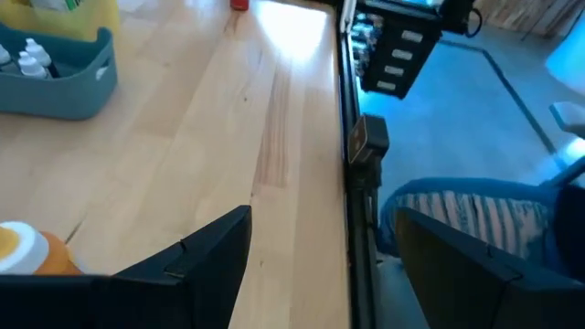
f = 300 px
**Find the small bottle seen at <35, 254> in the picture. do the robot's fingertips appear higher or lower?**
The robot's fingertips are higher in the picture.

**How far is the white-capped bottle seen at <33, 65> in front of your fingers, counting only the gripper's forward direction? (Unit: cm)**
Roughly 21 cm.

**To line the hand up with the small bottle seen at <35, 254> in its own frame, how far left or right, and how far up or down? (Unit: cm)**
To line the gripper up with the small bottle seen at <35, 254> in its own frame, it should move 14 cm to the left and 3 cm down.

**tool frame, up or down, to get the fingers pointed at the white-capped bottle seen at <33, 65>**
To aim directly at the white-capped bottle seen at <33, 65>, the end effector must shift, in its own frame, up.

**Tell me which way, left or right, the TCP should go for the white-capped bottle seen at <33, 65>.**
Should be left.

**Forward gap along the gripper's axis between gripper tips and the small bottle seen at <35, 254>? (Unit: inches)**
1 in from the fingertips.

